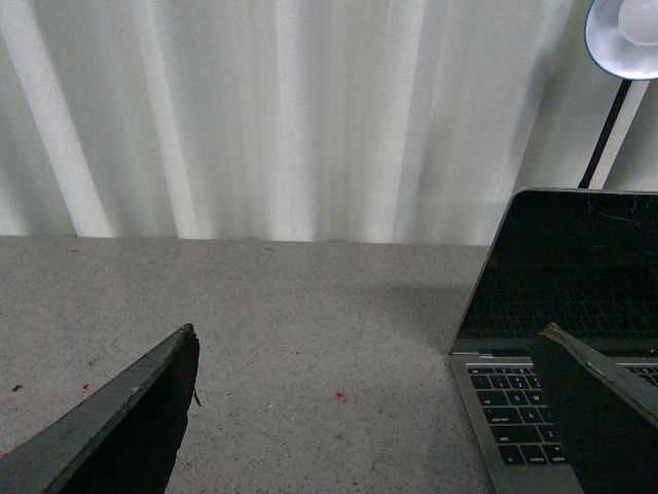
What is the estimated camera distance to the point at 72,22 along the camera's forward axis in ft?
1.526

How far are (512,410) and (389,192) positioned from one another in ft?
1.064

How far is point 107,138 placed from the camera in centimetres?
54.6

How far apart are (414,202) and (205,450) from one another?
42.3 centimetres

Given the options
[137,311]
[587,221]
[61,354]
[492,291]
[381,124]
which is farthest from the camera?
[381,124]

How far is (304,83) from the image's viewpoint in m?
0.508

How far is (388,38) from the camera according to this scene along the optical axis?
48.1 centimetres

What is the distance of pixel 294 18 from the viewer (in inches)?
18.21

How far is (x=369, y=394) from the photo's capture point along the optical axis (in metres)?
0.391

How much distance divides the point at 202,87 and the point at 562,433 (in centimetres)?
53.5

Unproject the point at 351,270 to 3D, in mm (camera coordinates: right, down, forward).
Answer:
(31, 23, 569)

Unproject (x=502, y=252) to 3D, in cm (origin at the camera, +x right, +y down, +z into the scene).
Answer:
(14.2, 0.0, 33.4)

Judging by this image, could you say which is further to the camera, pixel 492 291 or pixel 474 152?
pixel 474 152

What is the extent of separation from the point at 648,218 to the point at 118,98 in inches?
22.84

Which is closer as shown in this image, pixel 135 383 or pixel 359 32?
pixel 135 383

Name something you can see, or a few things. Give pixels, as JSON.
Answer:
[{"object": "laptop", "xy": [560, 308]}]

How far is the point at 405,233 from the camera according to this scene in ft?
2.066

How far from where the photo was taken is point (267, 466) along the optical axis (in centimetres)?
32.8
